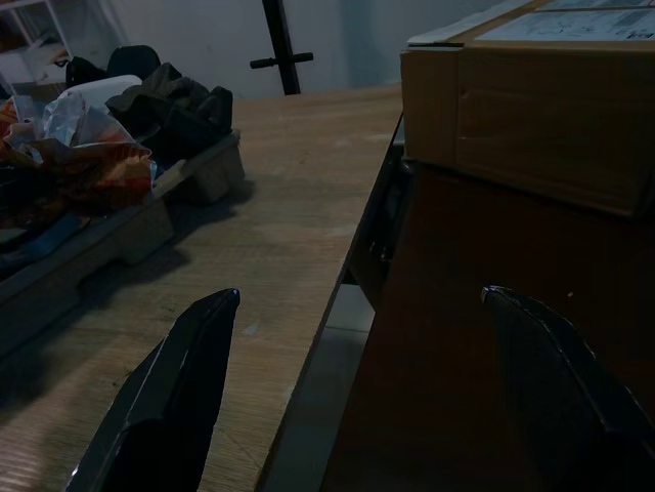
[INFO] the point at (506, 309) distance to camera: 10 centimetres.
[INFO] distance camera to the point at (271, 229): 33 centimetres.
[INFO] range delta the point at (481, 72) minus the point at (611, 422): 27 centimetres.
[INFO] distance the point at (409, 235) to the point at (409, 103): 16 centimetres.
